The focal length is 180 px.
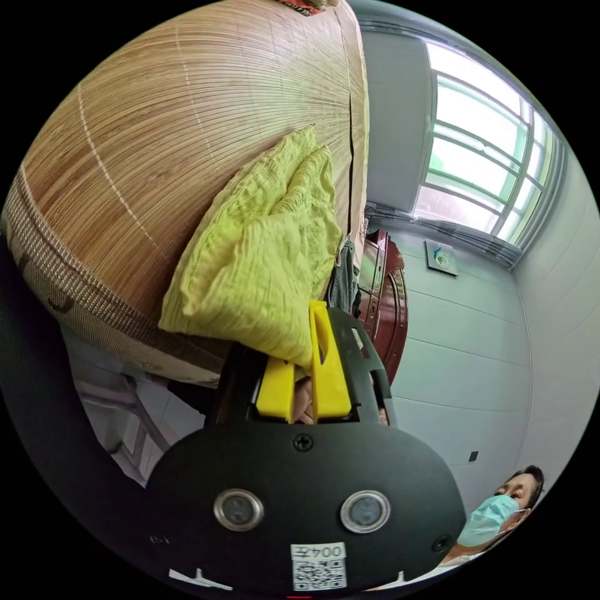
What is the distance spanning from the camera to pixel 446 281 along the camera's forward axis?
1.971 meters

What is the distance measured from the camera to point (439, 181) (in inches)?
66.54

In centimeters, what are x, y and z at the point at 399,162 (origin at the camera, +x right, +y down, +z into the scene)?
(127.6, -187.8, 163.8)

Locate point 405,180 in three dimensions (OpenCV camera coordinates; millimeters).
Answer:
(1444, -1737, 1840)

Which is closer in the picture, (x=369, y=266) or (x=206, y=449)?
(x=206, y=449)

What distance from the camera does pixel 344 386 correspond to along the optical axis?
0.070m

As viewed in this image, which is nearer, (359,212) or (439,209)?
(359,212)

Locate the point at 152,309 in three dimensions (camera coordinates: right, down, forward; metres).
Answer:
(-0.104, 0.002, 0.096)

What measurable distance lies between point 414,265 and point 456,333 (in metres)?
1.078

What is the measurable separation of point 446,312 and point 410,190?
5.793 feet

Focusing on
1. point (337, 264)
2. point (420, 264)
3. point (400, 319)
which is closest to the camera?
point (337, 264)

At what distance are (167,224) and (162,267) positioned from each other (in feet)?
0.097

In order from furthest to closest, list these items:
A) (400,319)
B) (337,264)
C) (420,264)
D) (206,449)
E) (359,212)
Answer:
(420,264) → (400,319) → (359,212) → (337,264) → (206,449)

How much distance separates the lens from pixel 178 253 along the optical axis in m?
0.106

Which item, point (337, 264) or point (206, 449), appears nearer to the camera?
point (206, 449)

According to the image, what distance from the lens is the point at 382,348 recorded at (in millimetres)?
1606

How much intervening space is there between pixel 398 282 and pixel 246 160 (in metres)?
2.246

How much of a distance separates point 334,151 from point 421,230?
9.109ft

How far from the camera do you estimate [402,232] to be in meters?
2.491

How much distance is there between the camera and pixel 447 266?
80.97 inches

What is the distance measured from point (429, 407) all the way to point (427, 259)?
199.4cm

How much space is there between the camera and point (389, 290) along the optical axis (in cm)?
193.4

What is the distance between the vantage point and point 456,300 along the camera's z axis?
1.814m
